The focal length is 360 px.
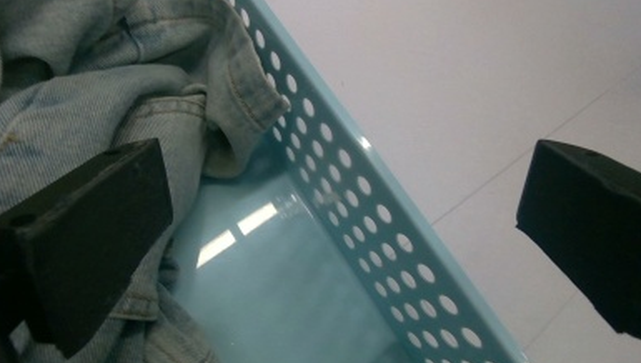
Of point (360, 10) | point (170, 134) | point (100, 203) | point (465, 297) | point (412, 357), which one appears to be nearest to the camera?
point (100, 203)

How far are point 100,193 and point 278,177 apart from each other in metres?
0.163

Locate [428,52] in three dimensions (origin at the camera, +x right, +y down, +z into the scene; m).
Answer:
(0.089, -0.107, 0.299)

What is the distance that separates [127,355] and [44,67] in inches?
4.92

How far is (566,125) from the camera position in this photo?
0.984ft

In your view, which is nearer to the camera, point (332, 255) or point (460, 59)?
point (332, 255)

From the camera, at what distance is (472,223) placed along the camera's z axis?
0.801ft

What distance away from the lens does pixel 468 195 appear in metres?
0.252

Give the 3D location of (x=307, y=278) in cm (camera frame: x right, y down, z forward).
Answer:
(-0.8, 5.5, 20.5)

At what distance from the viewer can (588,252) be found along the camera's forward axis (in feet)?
0.236

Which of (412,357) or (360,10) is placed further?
(360,10)

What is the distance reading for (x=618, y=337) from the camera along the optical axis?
23.5 centimetres

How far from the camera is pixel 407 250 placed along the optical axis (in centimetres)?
15.4

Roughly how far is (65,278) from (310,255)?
0.525 ft

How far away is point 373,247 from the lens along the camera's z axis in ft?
0.583

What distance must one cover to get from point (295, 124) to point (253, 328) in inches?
4.32

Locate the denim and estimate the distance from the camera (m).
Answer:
(67, 94), 0.143 m

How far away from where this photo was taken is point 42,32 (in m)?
0.145
